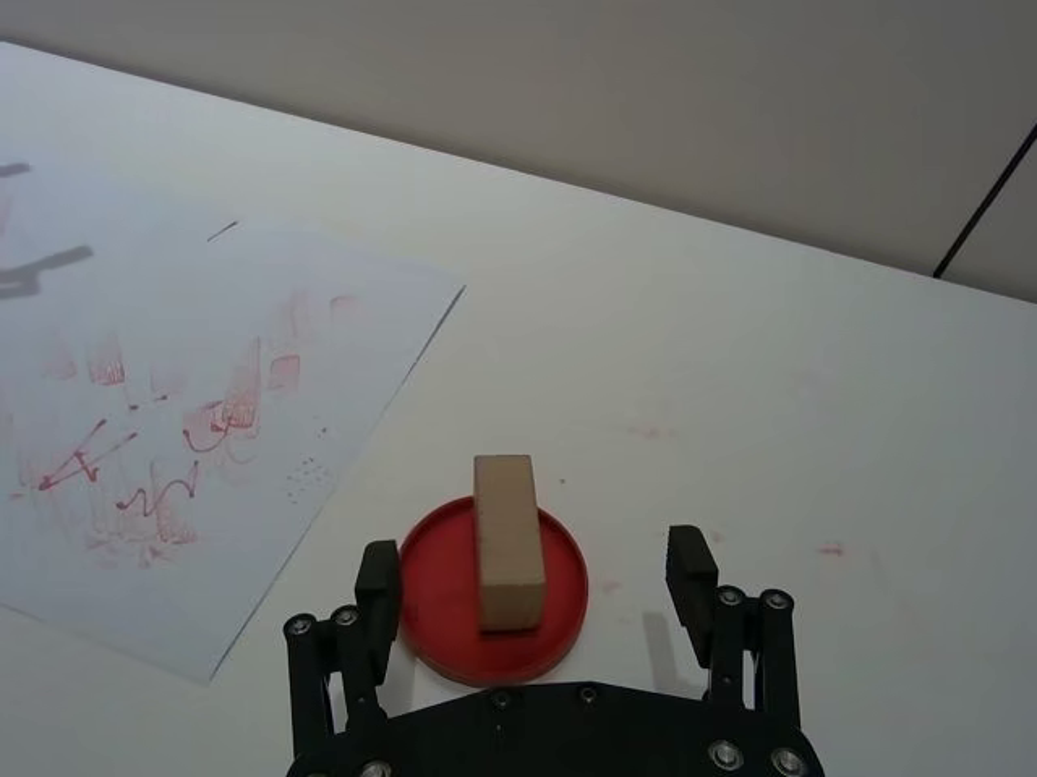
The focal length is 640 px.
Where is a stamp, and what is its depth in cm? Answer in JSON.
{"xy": [507, 539], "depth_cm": 20.0}
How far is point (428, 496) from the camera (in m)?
0.246
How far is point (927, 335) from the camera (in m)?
0.321
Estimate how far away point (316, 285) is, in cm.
29.7
